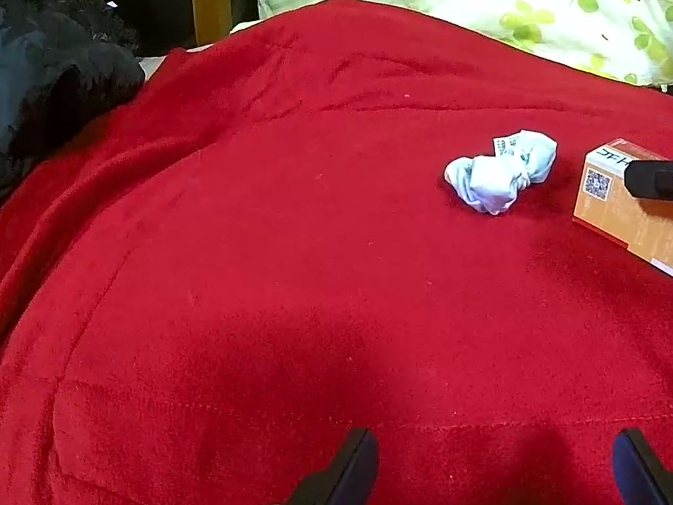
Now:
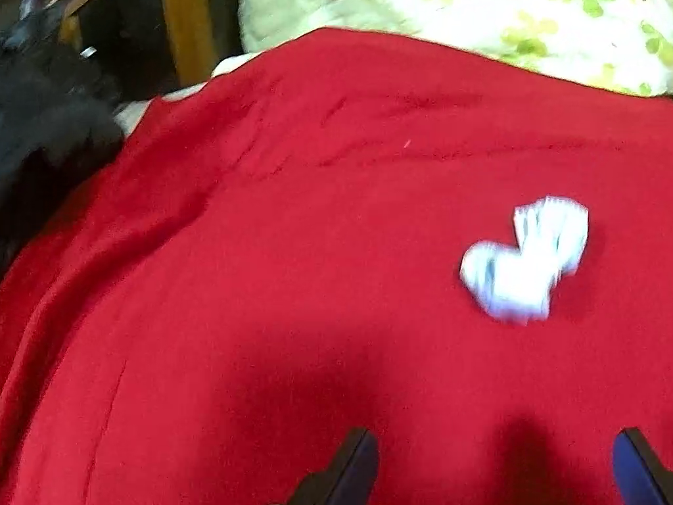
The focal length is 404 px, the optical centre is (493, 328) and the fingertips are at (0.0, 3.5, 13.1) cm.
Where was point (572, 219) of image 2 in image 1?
[542, 143]
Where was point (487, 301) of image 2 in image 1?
[464, 194]
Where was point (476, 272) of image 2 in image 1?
[457, 172]
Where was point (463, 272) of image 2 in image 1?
[447, 174]
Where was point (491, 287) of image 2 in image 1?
[466, 180]
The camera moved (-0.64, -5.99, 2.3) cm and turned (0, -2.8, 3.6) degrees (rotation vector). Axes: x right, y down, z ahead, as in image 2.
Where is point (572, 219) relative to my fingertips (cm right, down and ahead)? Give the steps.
Same point in image 1: (542, 143)
Lens distortion: too large to triangulate
Depth by eye ≈ 21.6 cm
Right of the camera ≈ 4.4 cm
Down from the camera ≈ -6.1 cm
From the fingertips = (right, down, depth) - fingertips = (4.4, -6.1, 21.6) - (0.0, 3.5, 13.1) = (4.4, -9.6, 8.5) cm
Is that point where the fingertips would close? no
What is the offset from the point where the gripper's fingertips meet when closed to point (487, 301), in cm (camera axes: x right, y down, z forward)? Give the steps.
Same point in image 1: (464, 194)
Lens distortion: small
Corrected for the turn = (464, 194) rotated by (0, 2.8, -3.6) degrees = (475, 196)
Parallax in y = 196 - 301 = -105 px
Pixels from centre = 196 - 328 = -132 px
Depth = (focal length * move down - pixels from centre * move ahead) / parallax = (404 * (-5.99) - (-132) * 2.3) / (-105) = (-2419.96 - (-303.6)) / (-105) = -2116.36 / (-105) = 20.2 cm
Right of the camera = (x - centre x) * depth / focal length = (487 - 493) * 20.2 / 404 = -0.3 cm
Down from the camera = (y - centre y) * depth / focal length = (301 - 328) * 20.2 / 404 = -1.3 cm
From the fingertips = (right, down, depth) - fingertips = (-0.3, -1.3, 20.2) - (0.0, 3.5, 13.1) = (-0.3, -4.8, 7.1) cm
Is that point where the fingertips would close? no
